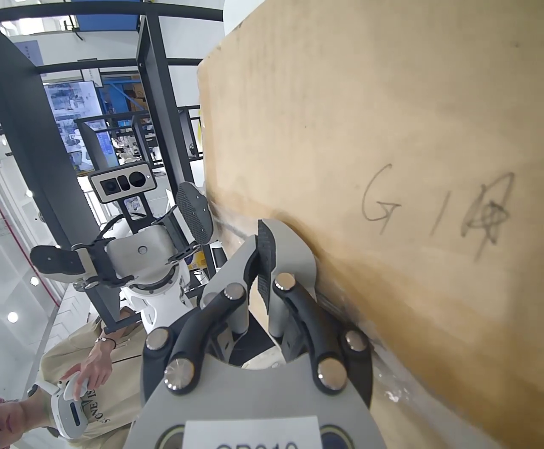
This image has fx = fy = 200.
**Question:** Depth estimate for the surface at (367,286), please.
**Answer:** I'd estimate 7.6 centimeters.

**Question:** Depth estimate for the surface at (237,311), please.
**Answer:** I'd estimate 8.0 centimeters.

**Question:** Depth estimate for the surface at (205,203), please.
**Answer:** I'd estimate 17.7 centimeters.

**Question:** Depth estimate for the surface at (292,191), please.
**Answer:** I'd estimate 9.7 centimeters.

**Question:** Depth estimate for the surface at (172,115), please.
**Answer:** I'd estimate 51.8 centimeters.

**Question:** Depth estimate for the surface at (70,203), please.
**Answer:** I'd estimate 52.5 centimeters.

